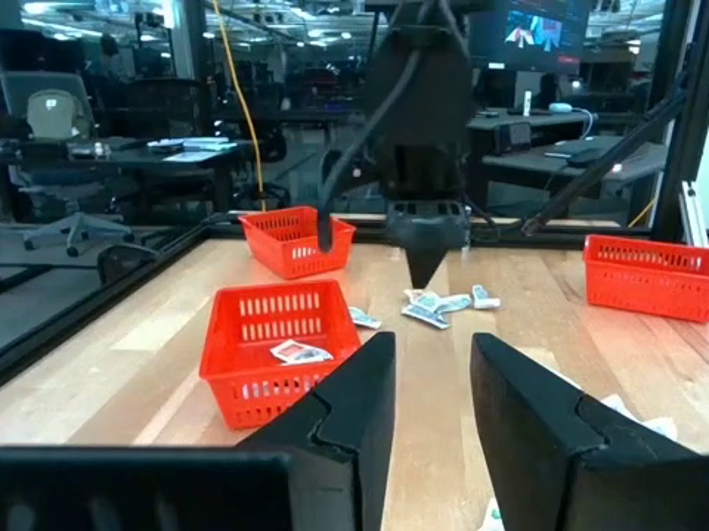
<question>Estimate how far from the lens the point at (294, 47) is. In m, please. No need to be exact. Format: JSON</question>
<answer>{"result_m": 3.4}</answer>
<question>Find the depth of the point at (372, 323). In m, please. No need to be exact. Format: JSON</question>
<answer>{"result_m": 0.5}</answer>
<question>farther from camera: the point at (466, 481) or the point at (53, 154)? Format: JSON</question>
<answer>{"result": "point at (53, 154)"}</answer>
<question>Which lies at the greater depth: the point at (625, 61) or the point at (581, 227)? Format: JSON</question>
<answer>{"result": "point at (625, 61)"}</answer>
